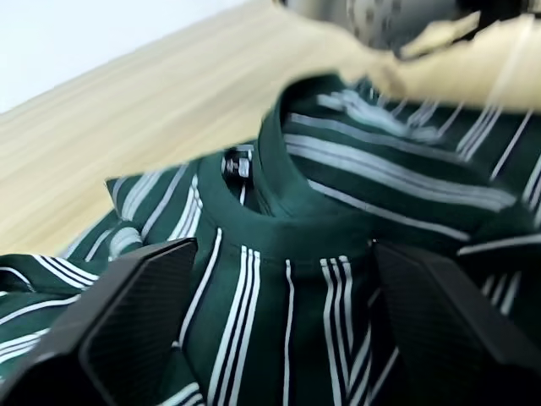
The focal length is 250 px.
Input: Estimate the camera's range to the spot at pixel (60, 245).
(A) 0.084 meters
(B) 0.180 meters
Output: (B) 0.180 meters
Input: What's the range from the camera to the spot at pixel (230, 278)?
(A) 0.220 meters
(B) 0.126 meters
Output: (B) 0.126 meters
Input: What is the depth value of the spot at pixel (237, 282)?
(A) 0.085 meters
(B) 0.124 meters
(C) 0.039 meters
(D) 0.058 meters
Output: (B) 0.124 meters
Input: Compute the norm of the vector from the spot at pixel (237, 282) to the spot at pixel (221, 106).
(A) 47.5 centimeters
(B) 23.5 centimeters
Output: (B) 23.5 centimeters
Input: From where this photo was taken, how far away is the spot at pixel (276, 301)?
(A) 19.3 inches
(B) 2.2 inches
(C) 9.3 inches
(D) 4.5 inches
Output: (D) 4.5 inches
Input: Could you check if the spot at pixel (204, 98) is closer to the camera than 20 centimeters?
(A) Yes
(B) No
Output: (B) No
